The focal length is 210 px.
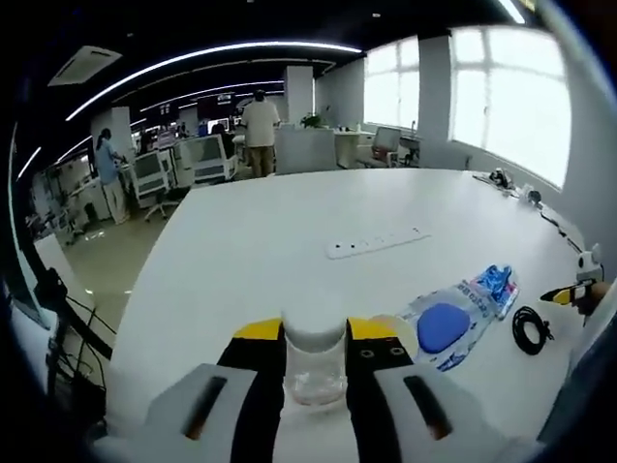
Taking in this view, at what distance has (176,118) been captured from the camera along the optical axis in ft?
7.666

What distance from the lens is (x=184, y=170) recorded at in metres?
3.228

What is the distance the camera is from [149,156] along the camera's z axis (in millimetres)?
1856

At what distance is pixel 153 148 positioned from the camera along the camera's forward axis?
189.5 centimetres

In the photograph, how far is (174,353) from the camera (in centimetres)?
21.8

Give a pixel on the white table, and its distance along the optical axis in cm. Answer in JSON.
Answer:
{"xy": [270, 241], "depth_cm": 46.4}

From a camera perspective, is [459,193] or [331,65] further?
[331,65]

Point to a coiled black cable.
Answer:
(530, 328)

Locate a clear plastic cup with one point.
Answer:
(314, 362)

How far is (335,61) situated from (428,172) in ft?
17.348

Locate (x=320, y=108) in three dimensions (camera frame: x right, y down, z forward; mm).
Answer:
(366, -4176, 6079)

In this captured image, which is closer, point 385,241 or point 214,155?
point 385,241

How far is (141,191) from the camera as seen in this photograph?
1948 mm

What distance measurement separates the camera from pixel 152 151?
6.113 ft

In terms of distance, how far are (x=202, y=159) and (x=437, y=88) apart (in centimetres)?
329.6

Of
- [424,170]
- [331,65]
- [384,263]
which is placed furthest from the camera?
[331,65]

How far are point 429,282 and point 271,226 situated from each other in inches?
15.47

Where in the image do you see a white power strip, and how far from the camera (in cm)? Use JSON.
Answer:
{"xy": [377, 242], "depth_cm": 44.7}

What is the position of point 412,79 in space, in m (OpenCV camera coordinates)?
(1.699, -2.524, 2.369)

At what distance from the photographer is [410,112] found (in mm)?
2710

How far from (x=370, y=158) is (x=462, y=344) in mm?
3021
